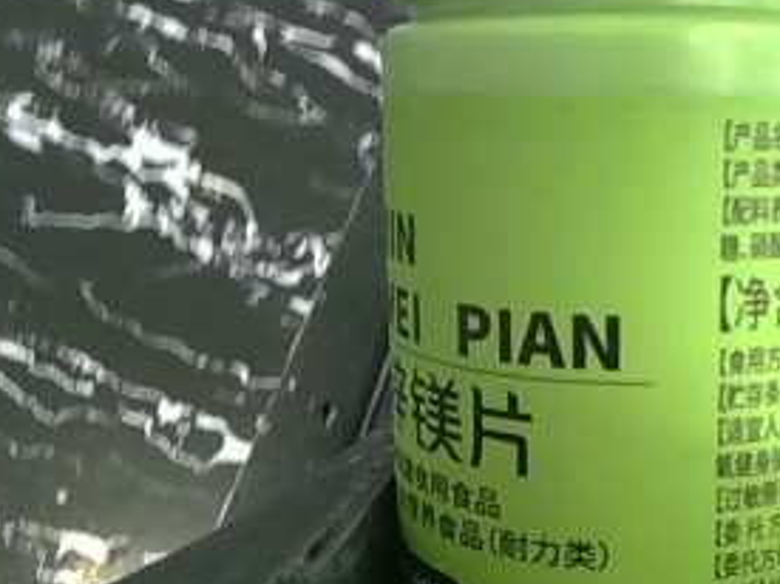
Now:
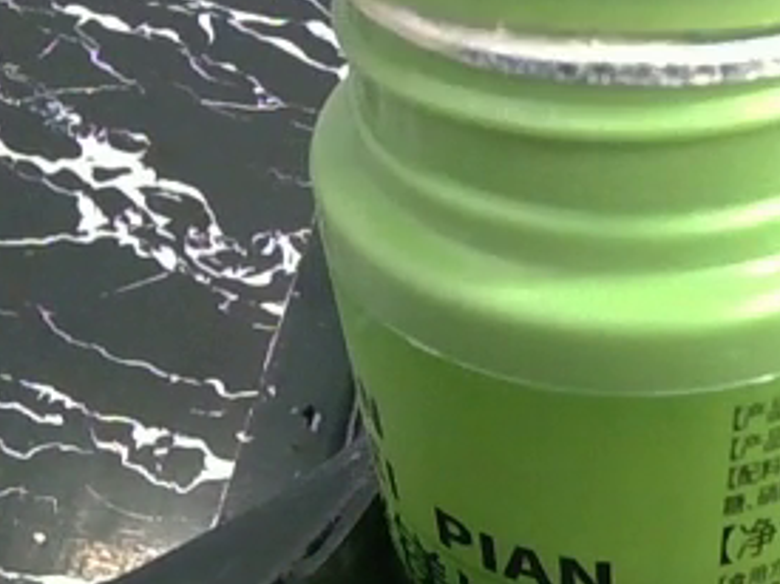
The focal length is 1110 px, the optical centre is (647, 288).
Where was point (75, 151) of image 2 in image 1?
[126, 141]
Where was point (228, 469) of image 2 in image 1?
[244, 452]
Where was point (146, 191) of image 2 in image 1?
[189, 185]
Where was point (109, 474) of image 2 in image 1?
[132, 445]
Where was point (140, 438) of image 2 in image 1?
[164, 414]
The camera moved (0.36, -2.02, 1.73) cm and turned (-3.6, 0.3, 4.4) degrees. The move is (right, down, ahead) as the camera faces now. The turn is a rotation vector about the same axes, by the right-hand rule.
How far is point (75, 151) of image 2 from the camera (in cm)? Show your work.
Match in image 1: (126, 141)
Lens distortion: small
With the camera's turn undone = (126, 141) rotated by (3.6, -0.3, -4.4) degrees = (101, 110)
Shift in y = 110 - 151 = -41 px
Pixels from centre = 110 - 288 = -178 px
Depth = (focal length × move down - pixels from centre × move ahead) / shift = (1110 × (-2.02) - (-178) × 1.73) / (-41) = (-2242.2 - (-307.94)) / (-41) = -1934.26 / (-41) = 47.2 cm
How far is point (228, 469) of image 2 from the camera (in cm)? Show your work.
Match in image 1: (244, 452)
Lens distortion: small
With the camera's turn undone = (244, 452) rotated by (3.6, -0.3, -4.4) degrees = (252, 412)
Shift in y = 412 - 469 = -57 px
Pixels from centre = 412 - 288 = 124 px
Depth = (focal length × move down - pixels from centre × move ahead) / shift = (1110 × (-2.02) - 124 × 1.73) / (-57) = (-2242.2 - 214.52) / (-57) = -2456.72 / (-57) = 43.1 cm
